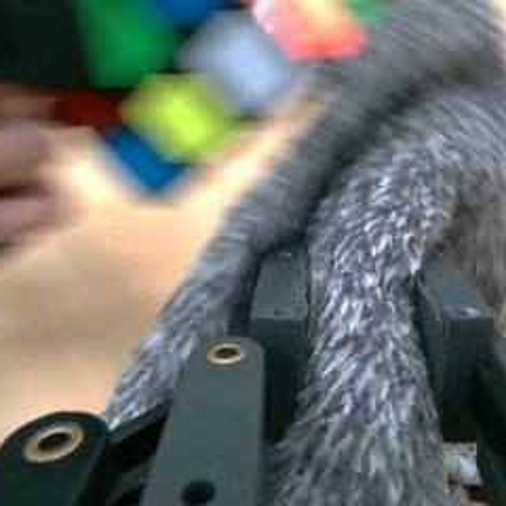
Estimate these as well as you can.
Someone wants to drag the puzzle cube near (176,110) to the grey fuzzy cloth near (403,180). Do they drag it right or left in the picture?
right
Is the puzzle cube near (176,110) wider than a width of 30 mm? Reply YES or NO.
NO
